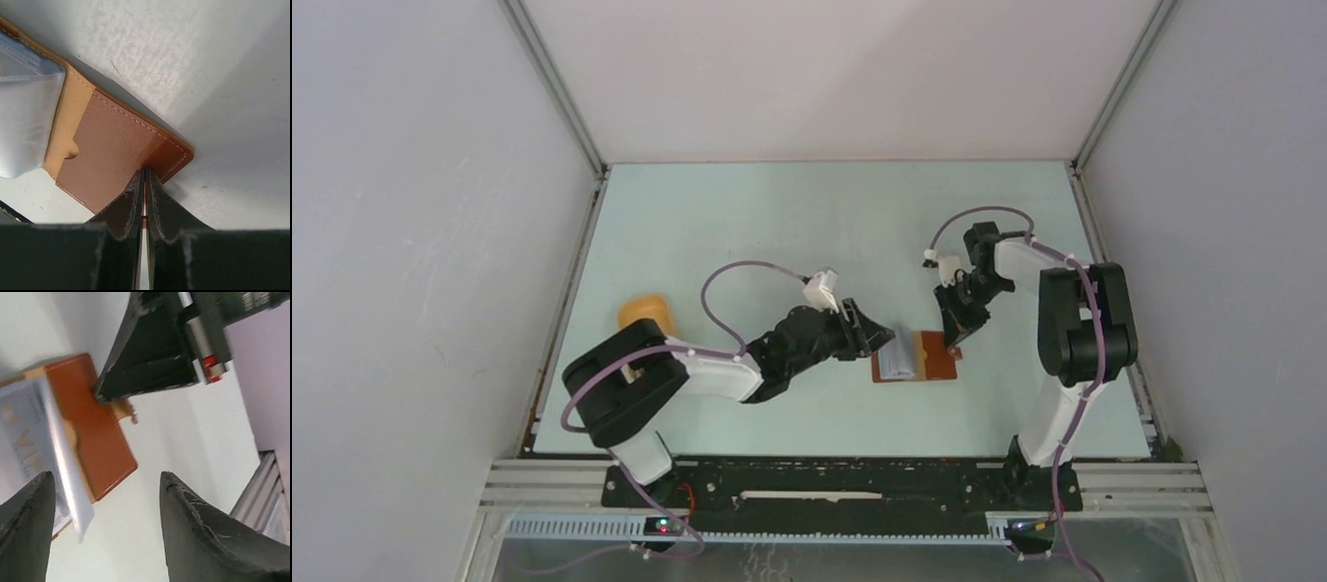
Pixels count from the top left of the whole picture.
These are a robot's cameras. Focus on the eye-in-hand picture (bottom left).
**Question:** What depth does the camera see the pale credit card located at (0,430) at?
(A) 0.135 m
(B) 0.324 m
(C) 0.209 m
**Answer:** C

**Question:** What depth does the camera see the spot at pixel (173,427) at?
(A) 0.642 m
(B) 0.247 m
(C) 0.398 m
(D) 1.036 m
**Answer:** C

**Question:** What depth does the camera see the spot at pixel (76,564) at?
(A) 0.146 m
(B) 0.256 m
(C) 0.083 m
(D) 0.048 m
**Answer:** B

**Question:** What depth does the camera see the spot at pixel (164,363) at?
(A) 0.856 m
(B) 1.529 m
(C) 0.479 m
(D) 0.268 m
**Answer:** D

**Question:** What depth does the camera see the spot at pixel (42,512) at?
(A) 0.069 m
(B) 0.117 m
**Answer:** B

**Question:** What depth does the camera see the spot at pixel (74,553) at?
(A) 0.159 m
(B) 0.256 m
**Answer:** B

